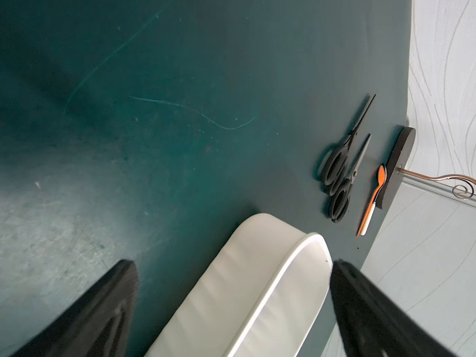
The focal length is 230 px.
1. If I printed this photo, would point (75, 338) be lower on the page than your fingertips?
yes
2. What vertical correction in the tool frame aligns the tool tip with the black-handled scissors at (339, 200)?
0.175 meters down
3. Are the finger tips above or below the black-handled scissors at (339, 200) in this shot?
below
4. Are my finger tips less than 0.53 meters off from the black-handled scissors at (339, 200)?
yes
